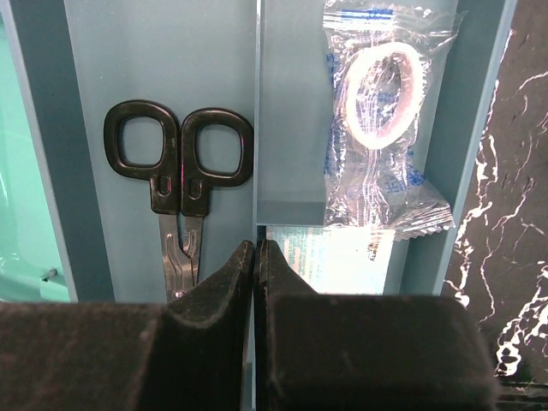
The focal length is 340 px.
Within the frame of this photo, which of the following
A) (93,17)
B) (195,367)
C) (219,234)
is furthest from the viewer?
(219,234)

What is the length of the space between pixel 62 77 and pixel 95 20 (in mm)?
24

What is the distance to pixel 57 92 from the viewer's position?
12.0 centimetres

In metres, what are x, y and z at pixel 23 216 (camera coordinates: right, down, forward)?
(-0.205, 0.006, 0.273)

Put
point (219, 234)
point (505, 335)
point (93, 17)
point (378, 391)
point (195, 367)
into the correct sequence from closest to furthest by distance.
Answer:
point (378, 391) < point (195, 367) < point (93, 17) < point (219, 234) < point (505, 335)

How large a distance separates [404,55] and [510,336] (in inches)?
14.53

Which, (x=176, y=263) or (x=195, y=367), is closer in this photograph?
(x=195, y=367)

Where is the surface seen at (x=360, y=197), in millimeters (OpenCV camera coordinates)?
(36, -5, 142)

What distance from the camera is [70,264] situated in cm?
13.8

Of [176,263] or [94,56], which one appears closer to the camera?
[94,56]

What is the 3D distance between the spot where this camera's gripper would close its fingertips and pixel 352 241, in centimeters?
4.5

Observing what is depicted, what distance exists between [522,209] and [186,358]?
36.7 centimetres

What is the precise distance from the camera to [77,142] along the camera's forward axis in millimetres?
133

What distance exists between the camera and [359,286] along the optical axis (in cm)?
16.7

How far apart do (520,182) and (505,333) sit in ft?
0.543

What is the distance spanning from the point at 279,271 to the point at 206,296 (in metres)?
0.027

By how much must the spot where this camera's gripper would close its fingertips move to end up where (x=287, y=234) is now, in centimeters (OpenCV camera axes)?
(1.4, -0.5, 0.6)

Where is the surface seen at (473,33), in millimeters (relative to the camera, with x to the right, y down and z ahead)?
(70, -61, 117)

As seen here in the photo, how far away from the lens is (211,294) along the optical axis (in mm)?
85

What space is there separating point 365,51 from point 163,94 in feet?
0.257

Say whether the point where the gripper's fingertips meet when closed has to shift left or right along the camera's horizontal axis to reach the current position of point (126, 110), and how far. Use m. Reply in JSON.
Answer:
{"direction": "left", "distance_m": 0.051}

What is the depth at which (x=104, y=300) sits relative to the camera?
164 mm

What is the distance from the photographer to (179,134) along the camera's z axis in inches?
5.43

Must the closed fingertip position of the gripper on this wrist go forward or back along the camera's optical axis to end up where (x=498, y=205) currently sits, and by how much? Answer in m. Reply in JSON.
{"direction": "forward", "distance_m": 0.168}

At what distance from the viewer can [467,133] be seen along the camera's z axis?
4.87 inches

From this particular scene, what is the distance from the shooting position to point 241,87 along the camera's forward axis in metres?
0.133

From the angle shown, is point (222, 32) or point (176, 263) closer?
point (222, 32)
